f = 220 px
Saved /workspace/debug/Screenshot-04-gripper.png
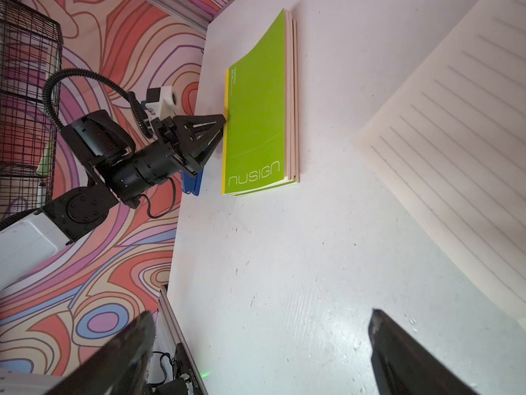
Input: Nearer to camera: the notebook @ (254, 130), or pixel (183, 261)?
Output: notebook @ (254, 130)
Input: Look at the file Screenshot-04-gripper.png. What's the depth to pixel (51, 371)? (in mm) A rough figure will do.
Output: 565
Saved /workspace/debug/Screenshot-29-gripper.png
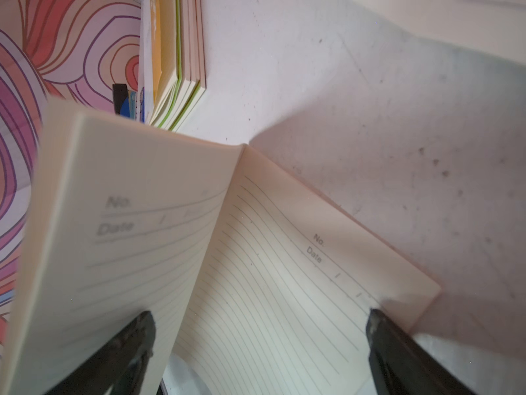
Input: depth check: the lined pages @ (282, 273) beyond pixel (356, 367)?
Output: Yes
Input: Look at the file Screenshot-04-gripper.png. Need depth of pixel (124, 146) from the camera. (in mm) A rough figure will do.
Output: 347
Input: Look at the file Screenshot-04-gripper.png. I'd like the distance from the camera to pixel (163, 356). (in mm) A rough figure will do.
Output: 545
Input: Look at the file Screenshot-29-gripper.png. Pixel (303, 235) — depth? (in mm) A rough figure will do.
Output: 130
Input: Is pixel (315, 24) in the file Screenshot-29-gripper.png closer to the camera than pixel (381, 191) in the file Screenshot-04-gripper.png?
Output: Yes
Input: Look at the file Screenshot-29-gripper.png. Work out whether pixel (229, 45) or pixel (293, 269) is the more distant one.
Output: pixel (229, 45)
